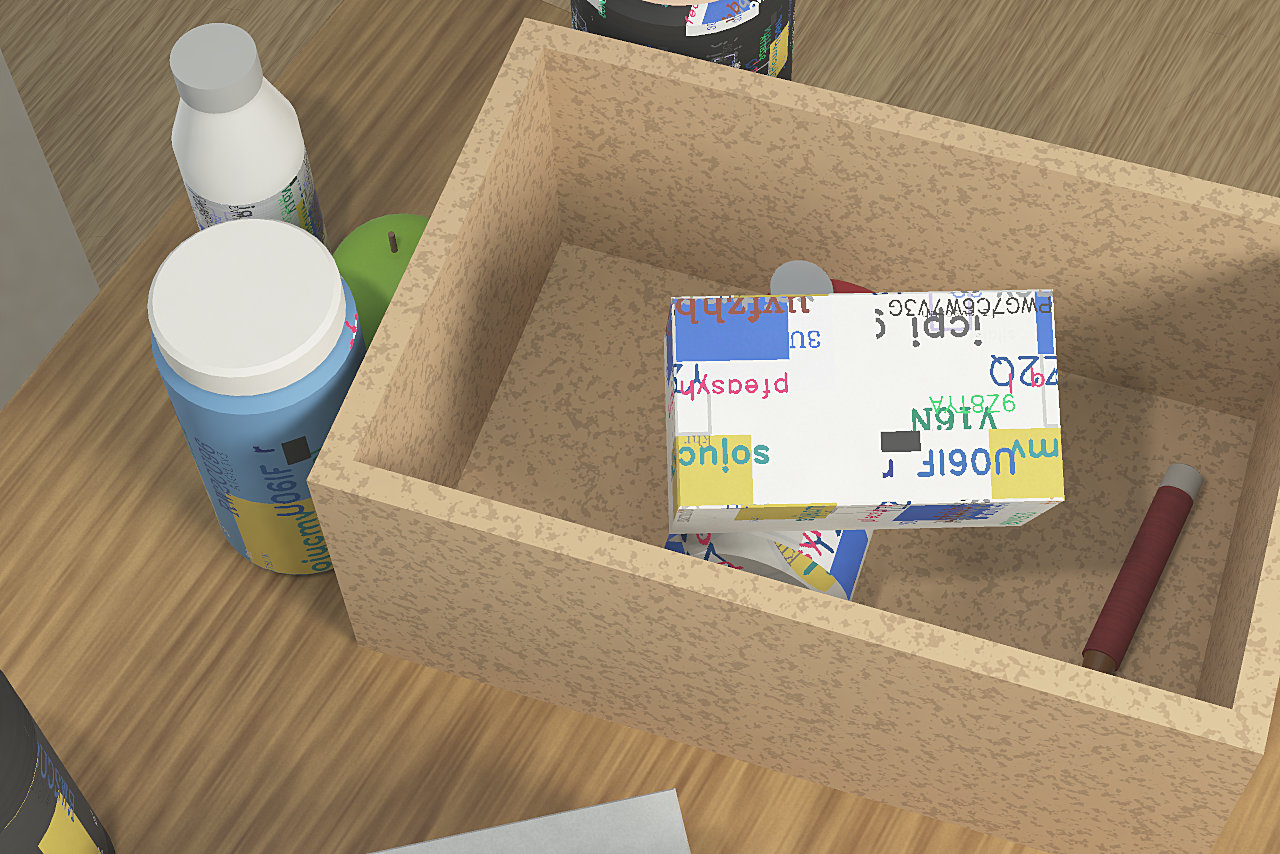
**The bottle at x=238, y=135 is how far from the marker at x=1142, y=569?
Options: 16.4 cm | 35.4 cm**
35.4 cm

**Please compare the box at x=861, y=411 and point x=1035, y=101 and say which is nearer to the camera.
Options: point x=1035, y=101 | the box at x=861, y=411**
the box at x=861, y=411

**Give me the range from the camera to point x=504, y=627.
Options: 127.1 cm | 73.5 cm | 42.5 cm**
73.5 cm

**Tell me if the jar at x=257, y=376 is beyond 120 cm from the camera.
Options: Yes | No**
No

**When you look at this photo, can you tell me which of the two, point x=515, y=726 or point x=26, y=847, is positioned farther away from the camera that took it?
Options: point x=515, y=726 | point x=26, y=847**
point x=515, y=726

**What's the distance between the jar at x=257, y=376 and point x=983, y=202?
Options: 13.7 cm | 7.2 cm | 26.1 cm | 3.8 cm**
26.1 cm

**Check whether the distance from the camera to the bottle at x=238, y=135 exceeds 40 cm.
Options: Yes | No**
Yes

